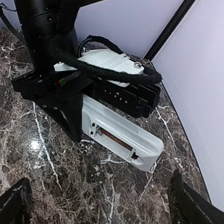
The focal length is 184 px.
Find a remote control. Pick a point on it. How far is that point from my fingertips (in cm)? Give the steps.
Where the fingertips would meet: at (99, 188), depth ≈ 9.4 cm
Remote control: at (121, 139), depth ≈ 17.9 cm
Forward = object depth - fingertip depth = 17.9 - 9.4 = 8.5 cm
Right of the fingertips ≈ 2.2 cm
Down from the fingertips ≈ -0.8 cm
Distance = √(forward² + right² + down²) = √(8.5² + 2.2² + (-0.8)²) = 8.8 cm
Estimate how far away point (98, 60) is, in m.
0.166
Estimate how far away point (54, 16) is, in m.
0.160
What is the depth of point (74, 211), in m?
0.313
